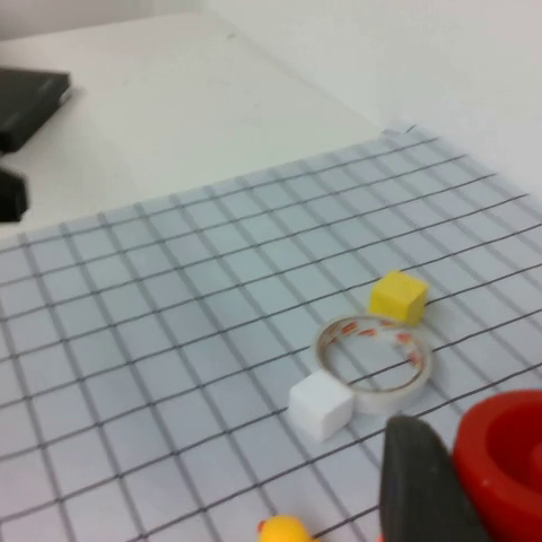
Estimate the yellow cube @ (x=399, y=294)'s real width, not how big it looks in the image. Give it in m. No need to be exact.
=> 0.05 metres.
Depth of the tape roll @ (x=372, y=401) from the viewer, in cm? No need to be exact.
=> 48 centimetres.
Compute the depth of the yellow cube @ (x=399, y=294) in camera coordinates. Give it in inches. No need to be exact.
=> 22 inches.
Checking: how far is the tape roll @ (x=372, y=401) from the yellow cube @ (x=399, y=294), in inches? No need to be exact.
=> 4 inches.
